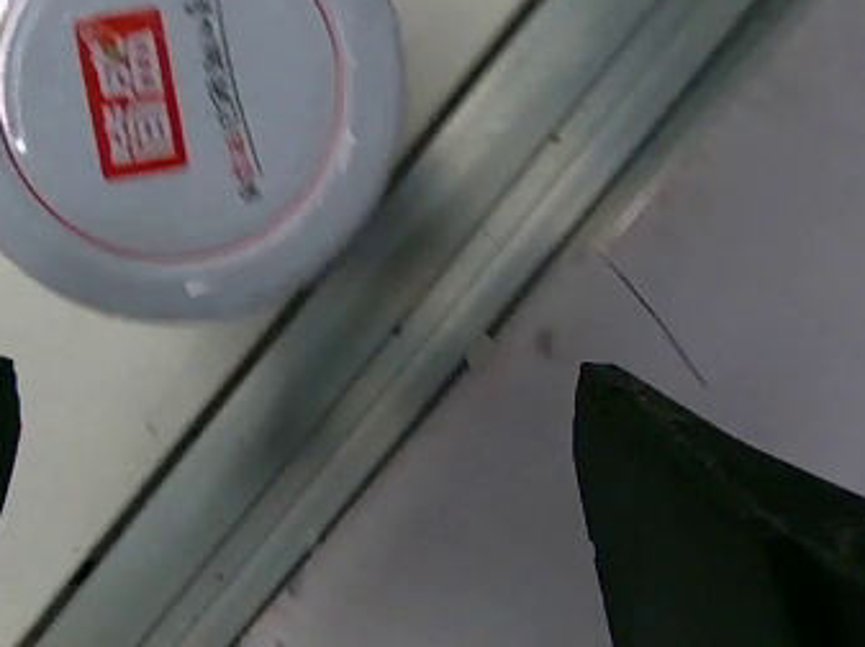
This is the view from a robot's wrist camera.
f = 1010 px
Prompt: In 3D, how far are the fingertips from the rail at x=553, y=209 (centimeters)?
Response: ~10.1 cm

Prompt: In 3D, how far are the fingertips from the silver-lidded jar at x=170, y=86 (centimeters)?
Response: ~4.8 cm

